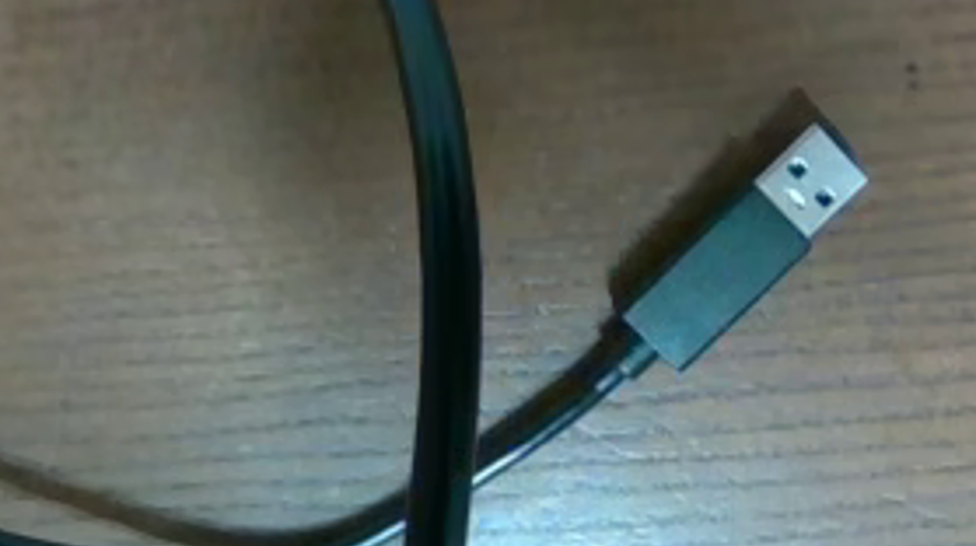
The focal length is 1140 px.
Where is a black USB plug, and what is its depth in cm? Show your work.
Position in the image: (781, 197)
Opposite edges: (639, 338), (837, 140)
Span in pixels = sqrt((837 - 639)^2 + (338 - 140)^2) = 280 px
Physical span: about 4.1 cm
Depth = focal length * physical span / span in pixels = 1140 * 4.1 / 280 = 16.7 cm
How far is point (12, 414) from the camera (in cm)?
18.7
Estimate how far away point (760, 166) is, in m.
0.172
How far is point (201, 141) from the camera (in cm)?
17.7
